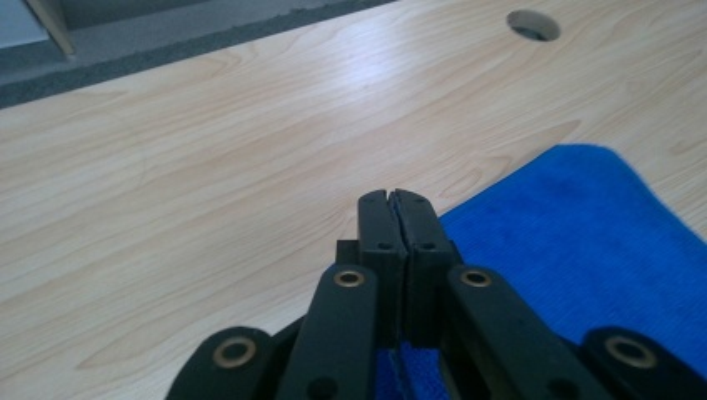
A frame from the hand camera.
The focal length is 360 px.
### need distance point [67, 72] to point [487, 125]
In millimetres, please. Just the number.
1297

### Measure how far point [225, 244] and point [582, 60] are from each other. In millimetres, please. Just the number.
316

### Estimate the camera's range to point [67, 72]. In millimetres, please. Just the number.
1073

